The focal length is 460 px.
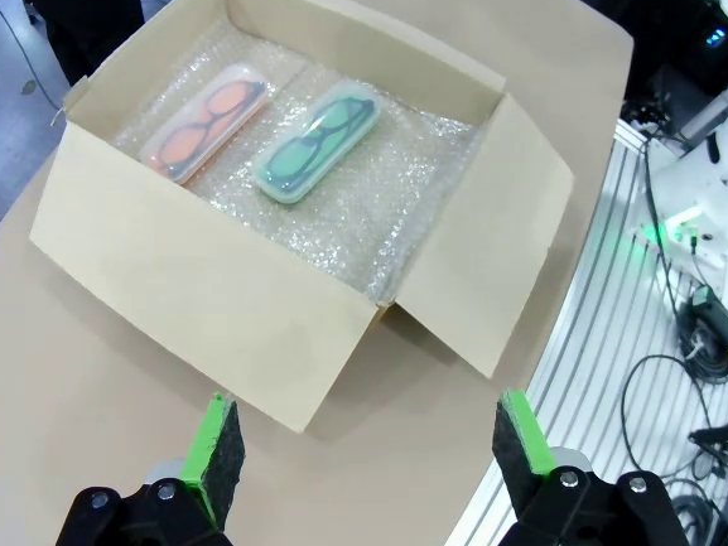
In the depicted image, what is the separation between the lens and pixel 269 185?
44.2 cm

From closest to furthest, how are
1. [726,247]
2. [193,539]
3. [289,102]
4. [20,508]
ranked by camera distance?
[193,539], [20,508], [289,102], [726,247]

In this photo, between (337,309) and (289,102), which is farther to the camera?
(289,102)

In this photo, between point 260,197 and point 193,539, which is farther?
point 260,197

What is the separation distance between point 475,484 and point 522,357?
0.450ft

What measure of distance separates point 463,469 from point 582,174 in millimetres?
382

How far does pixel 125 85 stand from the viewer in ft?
1.363

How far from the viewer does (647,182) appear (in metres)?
0.719

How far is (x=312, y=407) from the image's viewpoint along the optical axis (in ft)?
1.166

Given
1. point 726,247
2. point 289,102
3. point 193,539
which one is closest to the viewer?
point 193,539

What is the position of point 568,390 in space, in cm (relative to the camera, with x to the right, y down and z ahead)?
(29.4, 16.7, 59.8)

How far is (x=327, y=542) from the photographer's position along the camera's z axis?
0.367m

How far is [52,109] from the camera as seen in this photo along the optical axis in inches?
57.09

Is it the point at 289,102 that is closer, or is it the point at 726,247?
the point at 289,102

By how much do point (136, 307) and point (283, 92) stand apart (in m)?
0.289

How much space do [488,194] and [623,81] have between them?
45.5cm

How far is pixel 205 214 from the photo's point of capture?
0.346 m

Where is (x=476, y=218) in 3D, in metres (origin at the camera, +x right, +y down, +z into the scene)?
(0.095, -0.046, 0.376)

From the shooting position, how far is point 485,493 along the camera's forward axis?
53.0 centimetres

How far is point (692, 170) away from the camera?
615 mm

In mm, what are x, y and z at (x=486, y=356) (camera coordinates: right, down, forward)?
(105, 71, 378)

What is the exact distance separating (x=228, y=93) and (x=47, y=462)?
428 millimetres

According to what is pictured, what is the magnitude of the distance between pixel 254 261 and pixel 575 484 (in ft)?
0.960
